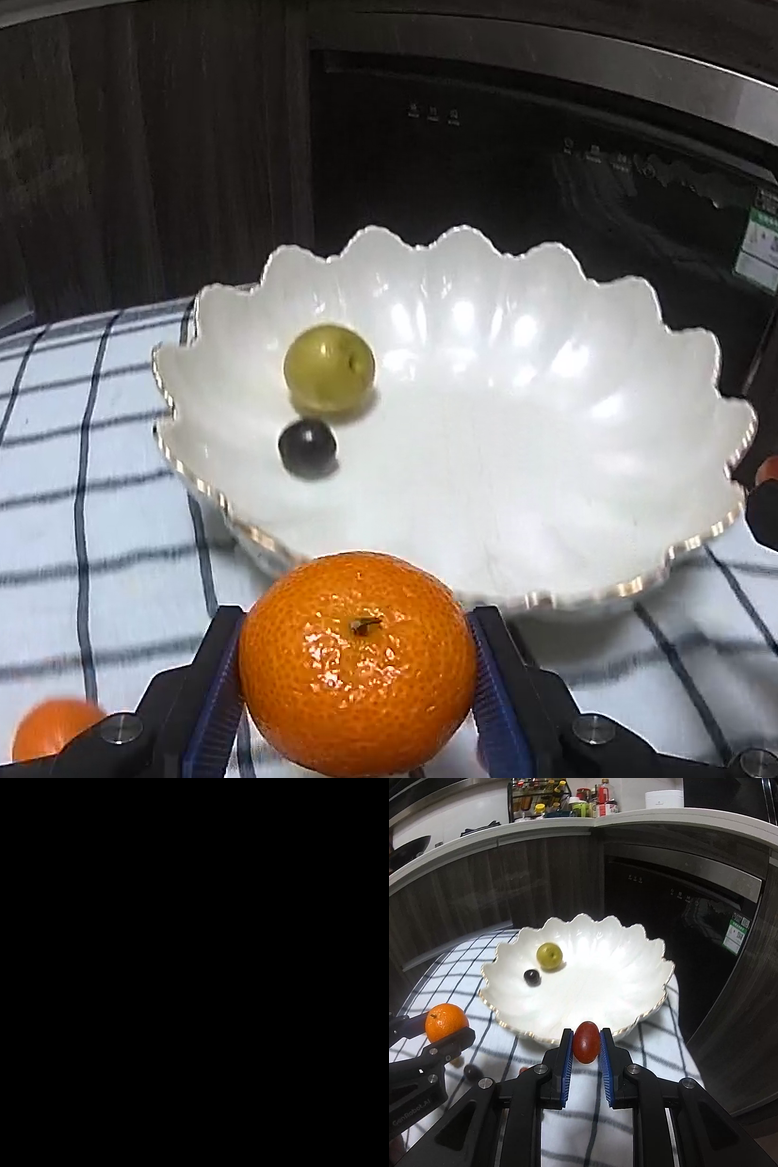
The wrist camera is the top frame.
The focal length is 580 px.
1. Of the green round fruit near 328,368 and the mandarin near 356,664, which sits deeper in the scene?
The green round fruit is the more distant one.
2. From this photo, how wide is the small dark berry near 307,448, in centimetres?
I'd put it at 2.8 cm.
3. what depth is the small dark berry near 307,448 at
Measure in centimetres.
27.7 cm.
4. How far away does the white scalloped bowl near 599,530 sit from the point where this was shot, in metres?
It's 0.252 m away.
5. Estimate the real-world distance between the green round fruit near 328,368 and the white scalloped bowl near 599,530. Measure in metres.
The distance is about 0.156 m.
